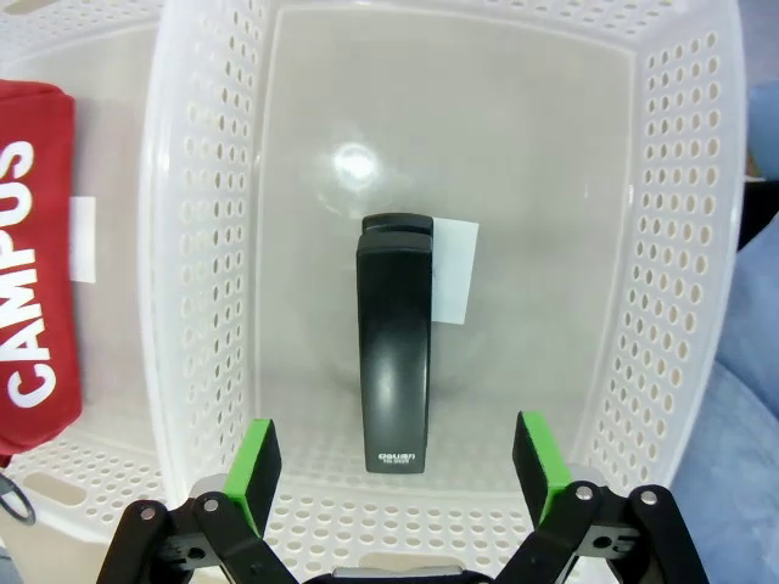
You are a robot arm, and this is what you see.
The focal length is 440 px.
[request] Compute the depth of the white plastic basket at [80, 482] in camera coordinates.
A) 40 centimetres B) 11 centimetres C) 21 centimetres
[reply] C
